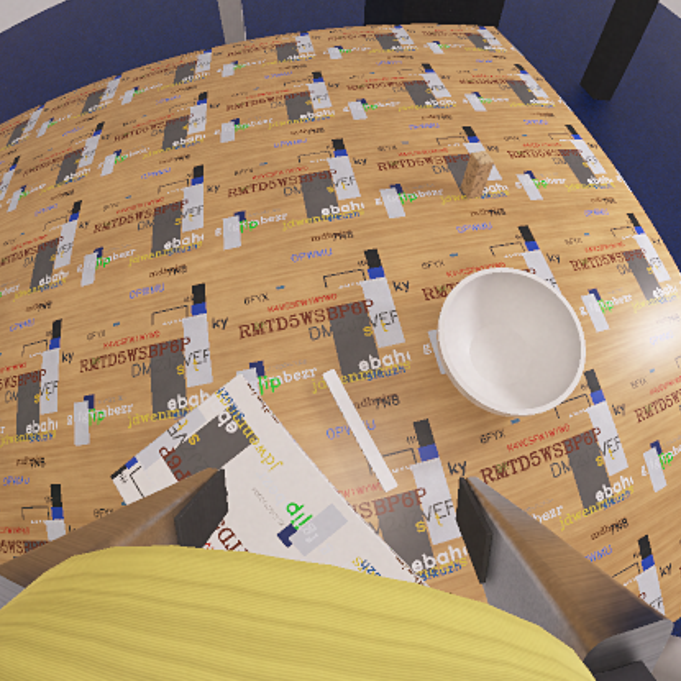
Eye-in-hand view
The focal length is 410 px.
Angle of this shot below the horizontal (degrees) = 68
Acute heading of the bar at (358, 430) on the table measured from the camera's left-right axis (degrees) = 63
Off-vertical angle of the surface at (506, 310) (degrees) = 58
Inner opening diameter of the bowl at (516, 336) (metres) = 0.108
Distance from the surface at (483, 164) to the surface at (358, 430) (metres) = 0.252
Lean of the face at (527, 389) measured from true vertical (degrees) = 58
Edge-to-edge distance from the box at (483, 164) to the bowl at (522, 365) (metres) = 0.105
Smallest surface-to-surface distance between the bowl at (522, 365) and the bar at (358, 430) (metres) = 0.068
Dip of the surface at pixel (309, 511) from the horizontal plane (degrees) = 0
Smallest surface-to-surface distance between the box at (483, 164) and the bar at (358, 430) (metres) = 0.215
